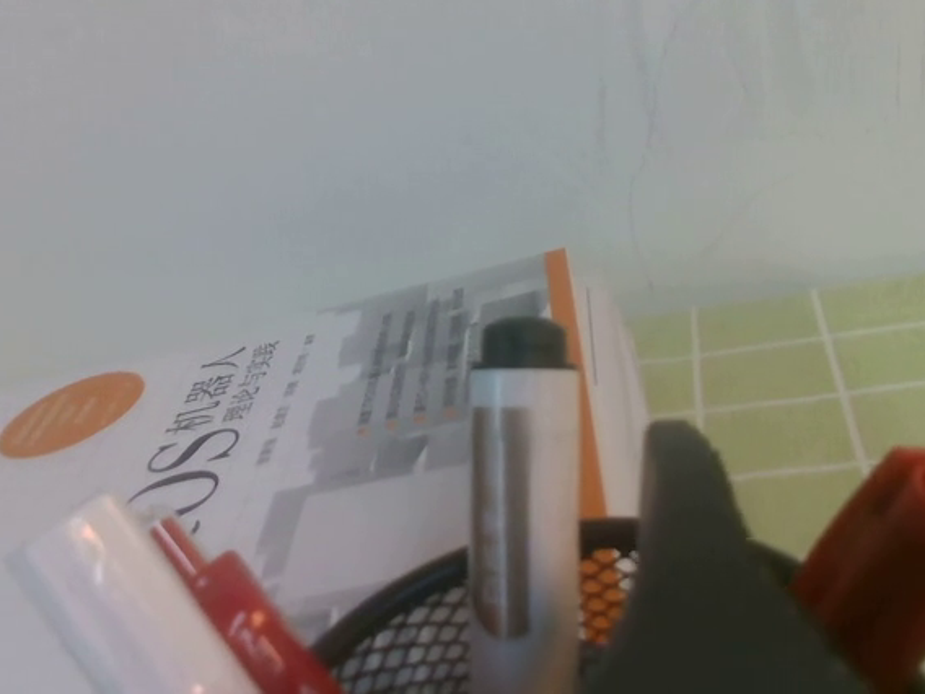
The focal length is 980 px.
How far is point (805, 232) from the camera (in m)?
0.42
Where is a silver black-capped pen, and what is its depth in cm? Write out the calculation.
Pixel: (523, 465)
Opposite edges: (469, 505), (578, 505)
Size in the image = 578 - 469 = 109 px
Real size ≈ 1.7 cm
Distance = focal length · real size / size in the image = 980 · 1.7 / 109 = 15.3 cm
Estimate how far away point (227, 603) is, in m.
0.13
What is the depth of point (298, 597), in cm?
22.5
